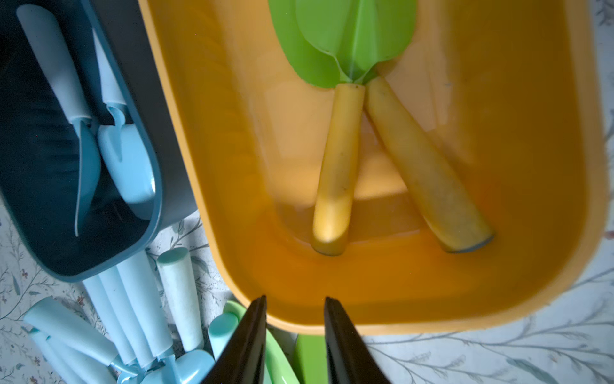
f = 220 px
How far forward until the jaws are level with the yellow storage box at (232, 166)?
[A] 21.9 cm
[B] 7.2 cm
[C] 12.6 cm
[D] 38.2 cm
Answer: [B]
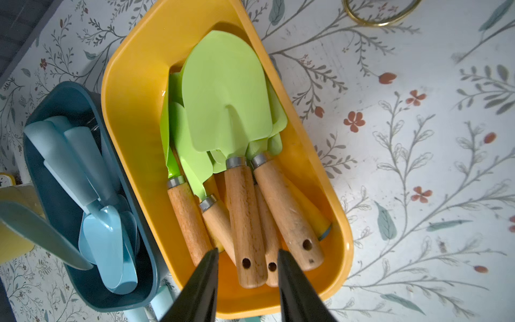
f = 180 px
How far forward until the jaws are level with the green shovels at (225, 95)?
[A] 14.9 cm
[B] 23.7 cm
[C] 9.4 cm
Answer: [C]
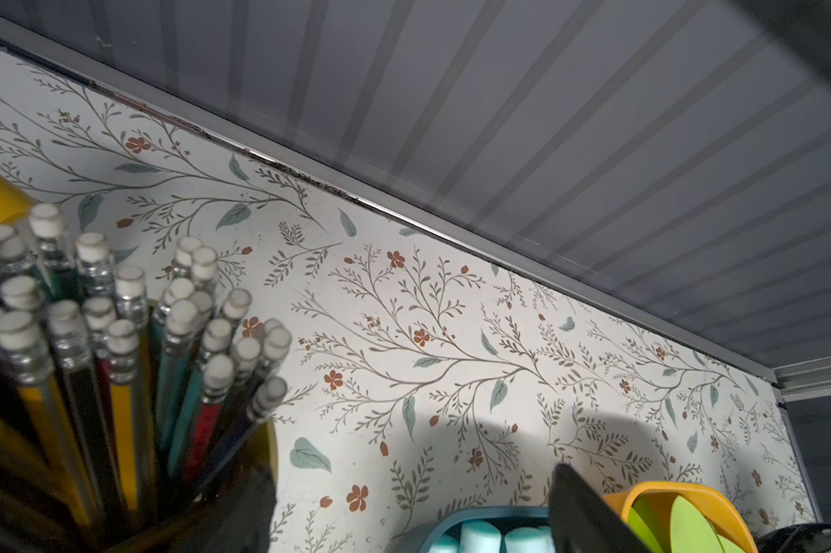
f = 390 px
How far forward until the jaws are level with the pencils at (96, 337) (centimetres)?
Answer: 2.6 cm.
